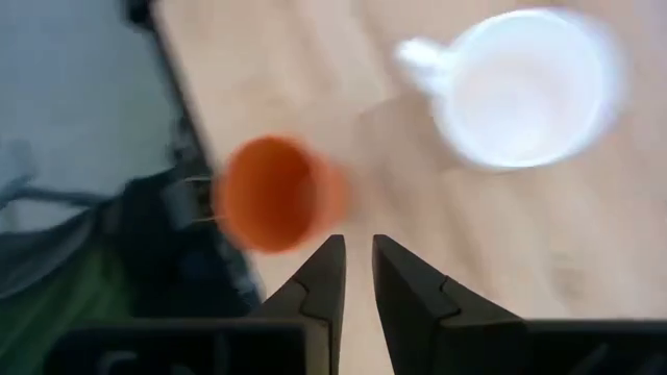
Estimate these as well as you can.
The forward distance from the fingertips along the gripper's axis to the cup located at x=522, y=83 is 10 cm.
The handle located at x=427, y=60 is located 14 cm from the end effector's fingertips.
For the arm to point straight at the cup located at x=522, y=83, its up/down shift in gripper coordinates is 5 cm up.
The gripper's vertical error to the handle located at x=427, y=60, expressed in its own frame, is 6 cm up.
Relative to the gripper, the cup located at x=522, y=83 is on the right.
